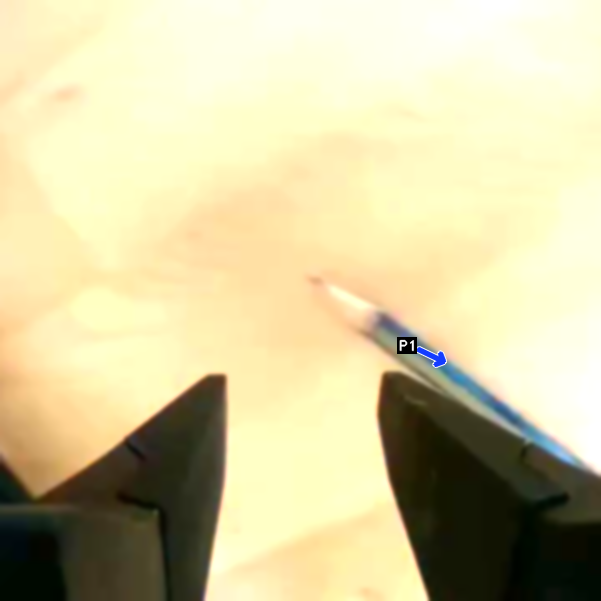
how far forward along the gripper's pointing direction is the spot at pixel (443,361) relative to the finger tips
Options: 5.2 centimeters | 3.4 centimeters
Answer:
3.4 centimeters
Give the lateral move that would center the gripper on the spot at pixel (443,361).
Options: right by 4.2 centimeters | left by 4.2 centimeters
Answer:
right by 4.2 centimeters
